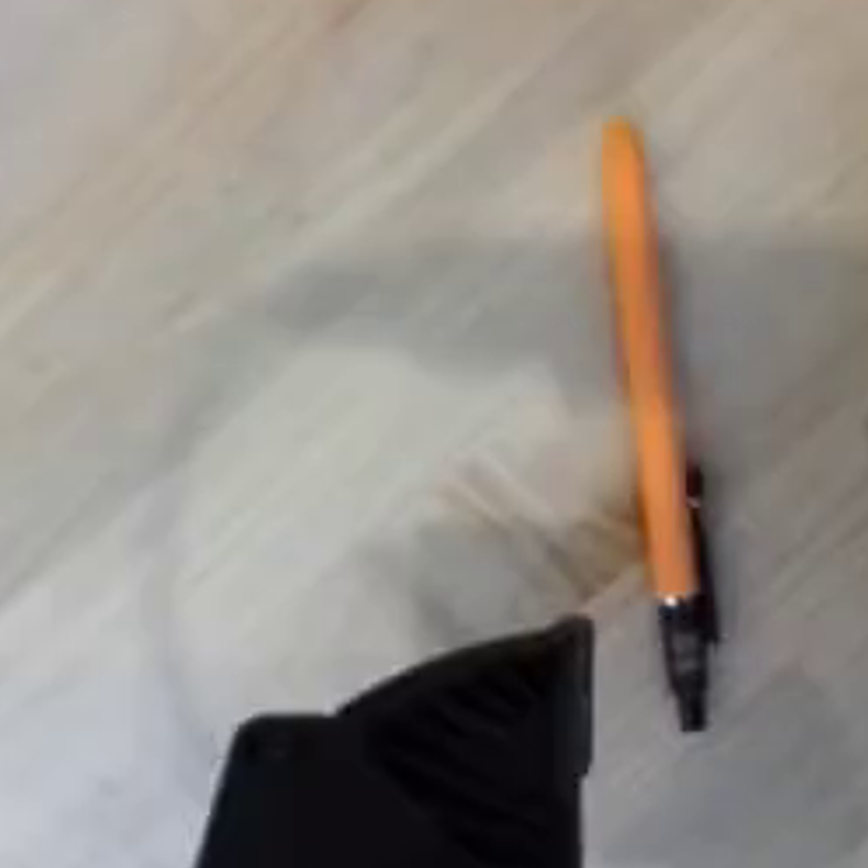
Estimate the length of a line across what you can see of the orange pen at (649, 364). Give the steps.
Real size ≈ 15.4 cm
Endpoints: (616, 116), (700, 730)
Apparent size = √((700 − 616)² + (730 − 116)²) = 620 px
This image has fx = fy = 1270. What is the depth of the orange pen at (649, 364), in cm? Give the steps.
Depth = focal length × real size / apparent size = 1270 × 15.4 / 620 = 31.5 cm
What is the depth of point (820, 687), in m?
0.325
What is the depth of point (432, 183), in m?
0.323
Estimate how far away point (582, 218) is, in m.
0.322
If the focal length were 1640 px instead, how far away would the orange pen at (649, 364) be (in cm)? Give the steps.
Depth = focal length × real size / apparent size = 1640 × 15.4 / 620 = 40.7 cm
